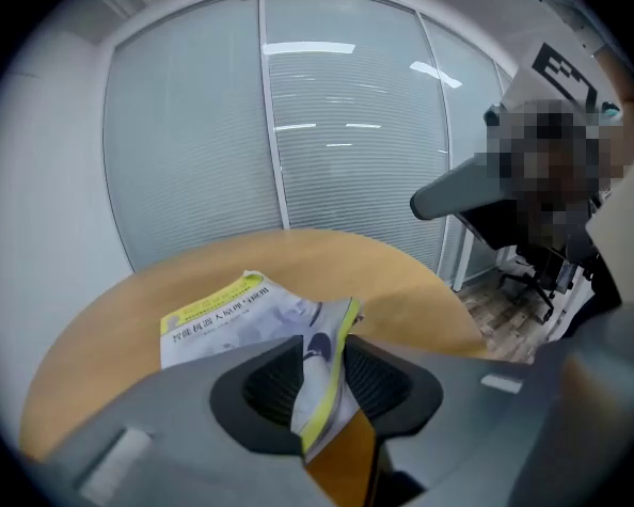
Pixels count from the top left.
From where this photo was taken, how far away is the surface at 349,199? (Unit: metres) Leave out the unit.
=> 0.832
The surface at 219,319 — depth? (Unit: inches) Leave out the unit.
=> 7.5
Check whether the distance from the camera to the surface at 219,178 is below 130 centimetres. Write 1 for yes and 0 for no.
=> 1
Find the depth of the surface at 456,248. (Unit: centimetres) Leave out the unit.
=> 108.8
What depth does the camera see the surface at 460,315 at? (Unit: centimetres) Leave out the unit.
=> 17.1
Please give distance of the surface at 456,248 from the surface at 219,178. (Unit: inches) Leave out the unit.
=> 68.1
